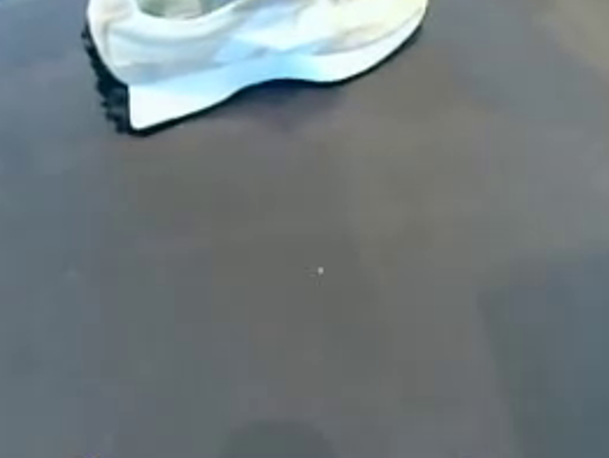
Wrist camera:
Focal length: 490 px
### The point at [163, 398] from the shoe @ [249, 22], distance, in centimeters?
25.2cm.

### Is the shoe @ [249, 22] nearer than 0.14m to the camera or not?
No.

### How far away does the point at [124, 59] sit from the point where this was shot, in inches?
12.0in.

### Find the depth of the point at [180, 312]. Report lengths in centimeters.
29.6cm.

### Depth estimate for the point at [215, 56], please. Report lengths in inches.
12.9in.

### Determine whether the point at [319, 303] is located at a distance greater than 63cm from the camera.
No.

